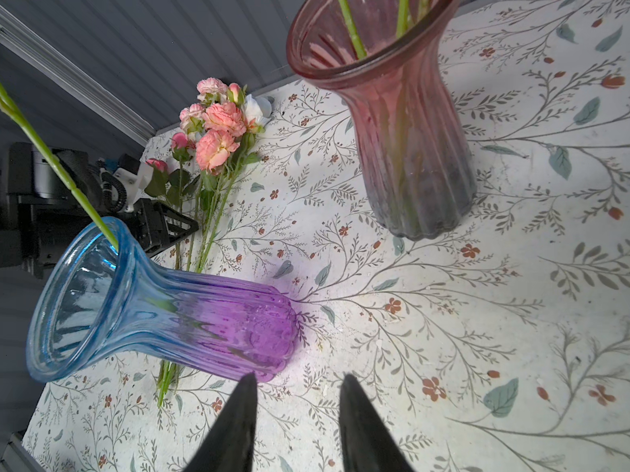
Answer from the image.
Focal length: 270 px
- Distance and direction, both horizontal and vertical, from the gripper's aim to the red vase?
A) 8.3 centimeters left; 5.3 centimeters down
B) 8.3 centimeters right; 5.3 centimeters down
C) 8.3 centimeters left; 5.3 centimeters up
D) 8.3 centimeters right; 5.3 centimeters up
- D
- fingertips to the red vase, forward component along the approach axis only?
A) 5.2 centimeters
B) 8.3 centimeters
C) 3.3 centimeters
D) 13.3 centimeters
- D
